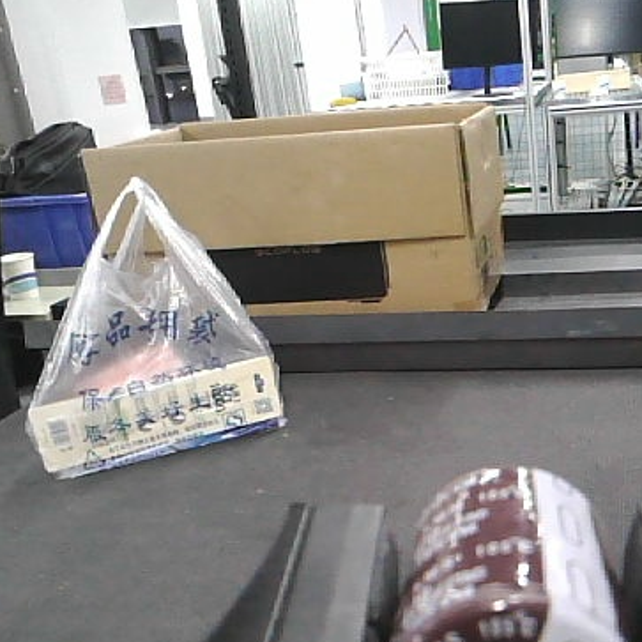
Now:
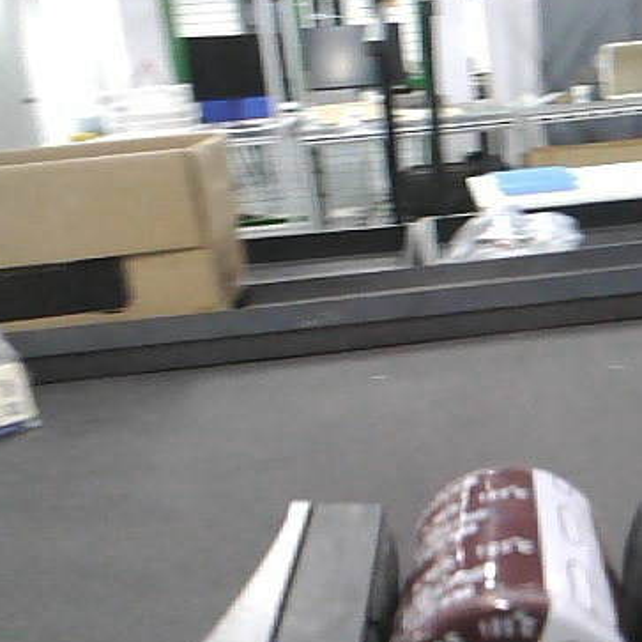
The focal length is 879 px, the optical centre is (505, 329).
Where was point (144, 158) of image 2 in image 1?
[412, 135]
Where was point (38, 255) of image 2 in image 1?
[298, 236]
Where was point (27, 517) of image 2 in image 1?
[271, 540]
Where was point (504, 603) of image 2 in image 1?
moved
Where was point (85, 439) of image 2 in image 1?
[334, 446]
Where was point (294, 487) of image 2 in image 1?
hidden
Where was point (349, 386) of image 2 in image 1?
[620, 412]
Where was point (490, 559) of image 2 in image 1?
moved
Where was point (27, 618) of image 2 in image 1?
out of view
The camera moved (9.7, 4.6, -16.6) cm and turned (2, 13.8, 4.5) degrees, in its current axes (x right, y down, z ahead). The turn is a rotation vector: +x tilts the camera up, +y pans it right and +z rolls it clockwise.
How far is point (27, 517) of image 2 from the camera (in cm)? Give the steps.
Match in image 1: (271, 540)
Lens distortion: too large to triangulate
Estimated depth: about 82.9 cm
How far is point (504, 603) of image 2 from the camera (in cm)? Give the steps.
Match in image 1: it moved, so can't triangulate
Estimated depth: about 9.2 cm
